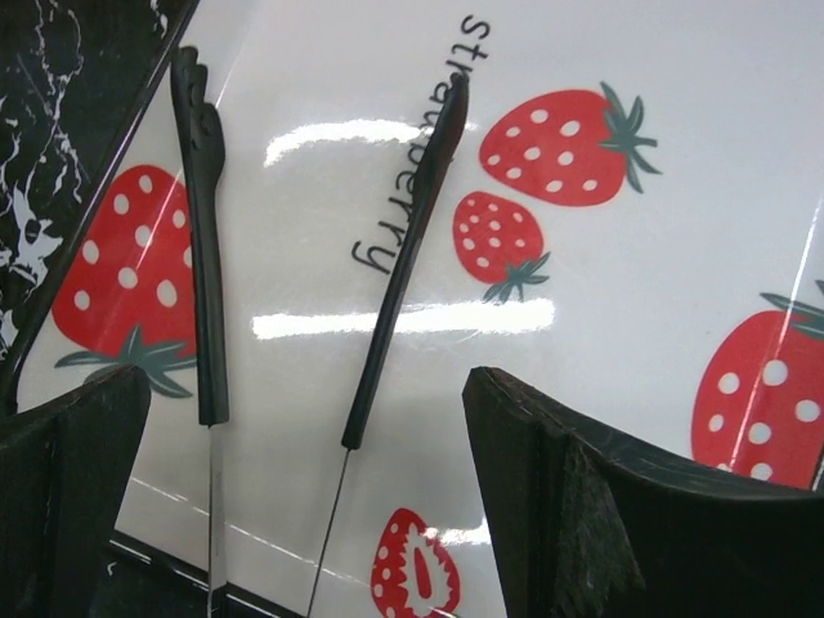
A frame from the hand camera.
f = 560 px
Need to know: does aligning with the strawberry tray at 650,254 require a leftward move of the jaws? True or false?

False

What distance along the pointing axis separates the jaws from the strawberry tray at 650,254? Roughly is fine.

6 cm

